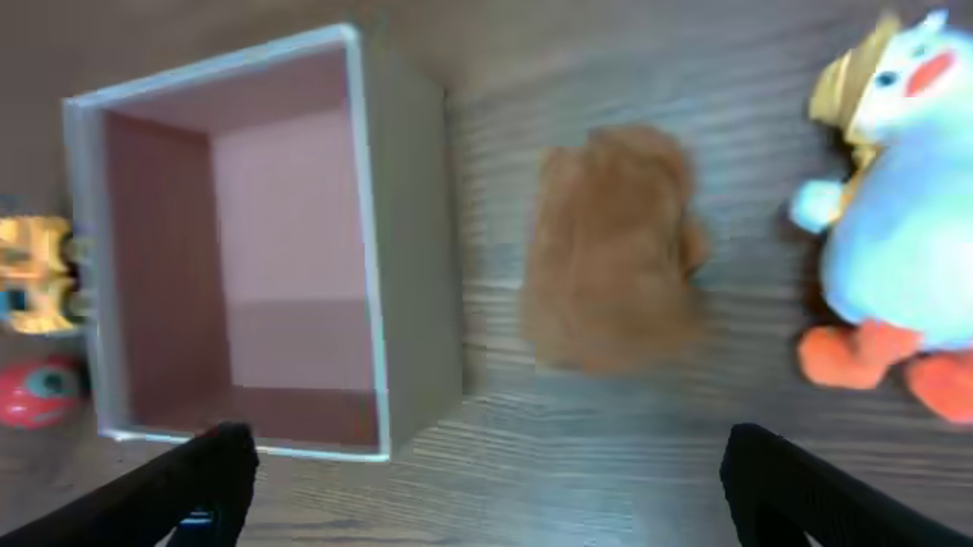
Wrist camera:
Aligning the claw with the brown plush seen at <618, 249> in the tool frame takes 7.1 cm right and 2.7 cm down.
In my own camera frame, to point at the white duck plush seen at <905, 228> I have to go up.
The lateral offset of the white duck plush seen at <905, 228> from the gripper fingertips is 15.7 cm right.
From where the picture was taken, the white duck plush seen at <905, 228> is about 18.2 cm away.
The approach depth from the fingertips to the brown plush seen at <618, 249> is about 17.1 cm.
